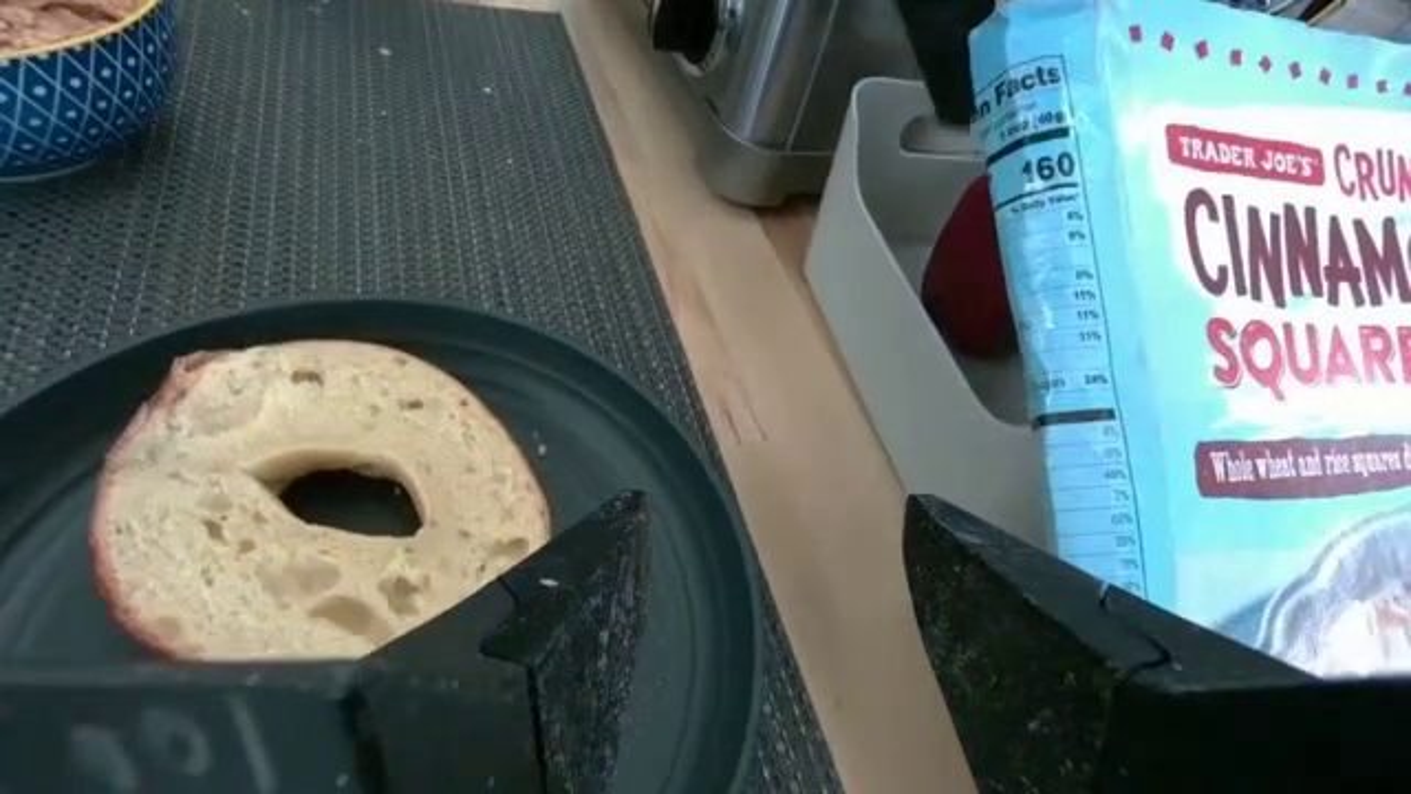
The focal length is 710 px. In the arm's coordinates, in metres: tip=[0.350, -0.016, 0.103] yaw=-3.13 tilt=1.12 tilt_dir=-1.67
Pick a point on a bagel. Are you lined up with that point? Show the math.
Bagel: pixel (232, 583)
Spot straight below the gripper: (682, 717)
Error right in the picture ≈ -0.104 m
Error up in the picture ≈ 0.015 m
Picture right, in the arm's axes = (cos(yaw), sin(yaw)) = (cos(-3.13), sin(-3.13)) = (-1.000, -0.012)
Picture up, in the arm's axes = (-sin(yaw), cos(yaw)) = (0.012, -1.000)
Move = error right × picture right + error up × picture up = -0.104 × (-1.000, -0.012) + 0.015 × (0.012, -1.000) = (0.104, -0.014) m
Target = tip + move = (0.350, -0.016) + (0.104, -0.014) = (0.454, -0.030) m
Length of the move = √(0.104² + (-0.014)²) = 0.105 m
Lined up (within 0.02 m)? 0.105 ≥ 0.02, so no
